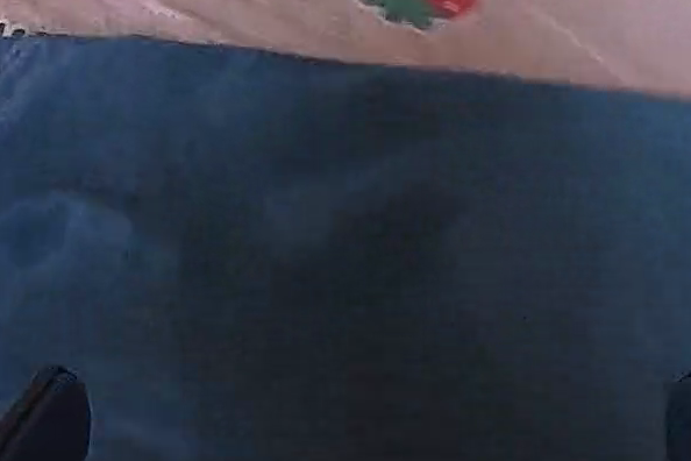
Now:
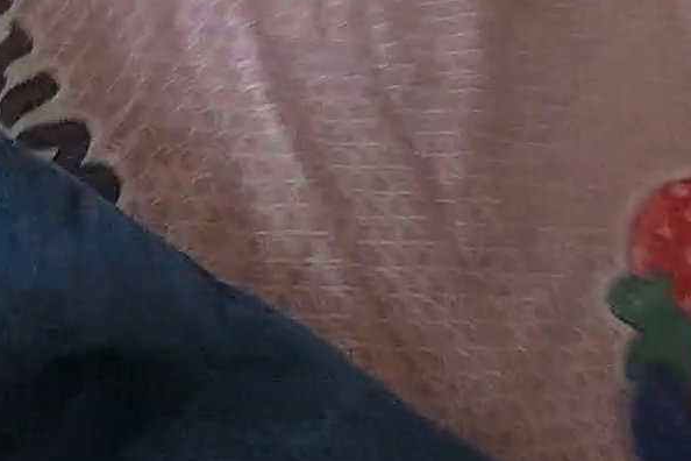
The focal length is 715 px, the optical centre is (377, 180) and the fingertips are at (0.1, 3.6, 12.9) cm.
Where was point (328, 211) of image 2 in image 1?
[208, 24]
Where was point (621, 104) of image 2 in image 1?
out of view
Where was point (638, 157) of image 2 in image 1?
out of view
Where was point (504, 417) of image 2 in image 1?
[333, 54]
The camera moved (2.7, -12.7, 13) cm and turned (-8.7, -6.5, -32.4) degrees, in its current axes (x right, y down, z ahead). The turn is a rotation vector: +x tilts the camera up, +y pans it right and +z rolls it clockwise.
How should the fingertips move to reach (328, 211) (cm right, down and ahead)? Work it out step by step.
Same point in image 1: (208, 24)
Lens distortion: small
With the camera's turn undone = (208, 24) rotated by (8.7, 6.5, 32.4) degrees = (425, -134)
Parallax in y = -134 − 211 = -345 px
Pixels from centre = -134 − 180 = -314 px
Depth = (focal length × move down − pixels from centre × move ahead) ÷ parallax = (715 × (-12.7) − (-314) × 13) ÷ (-345) = (-9080.5 − (-4082)) ÷ (-345) = -4998.5 ÷ (-345) = 14.5 cm
Right of the camera = (x − centre x) × depth ÷ focal length = (328 − 377) × 14.5 ÷ 715 = -1.0 cm
Down from the camera = (y − centre y) × depth ÷ focal length = (211 − 180) × 14.5 ÷ 715 = 0.6 cm
Offset = (right, down, depth) − fingertips = (-1.0, 0.6, 14.5) − (0.1, 3.6, 12.9) = (-1.1, -3.0, 1.6) cm
If I closed now, would that point be between the fingertips? no
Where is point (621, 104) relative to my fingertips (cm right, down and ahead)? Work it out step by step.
Same point in image 1: out of view, so can't triangulate
Depth by eye ≈ 17.5 cm
Right of the camera ≈ 6.3 cm
Down from the camera ≈ -1.9 cm
Offset = (right, down, depth) − fingertips = (6.3, -1.9, 17.5) − (0.1, 3.6, 12.9) = (6.2, -5.5, 4.6) cm
If I closed now, would that point be between the fingertips? no
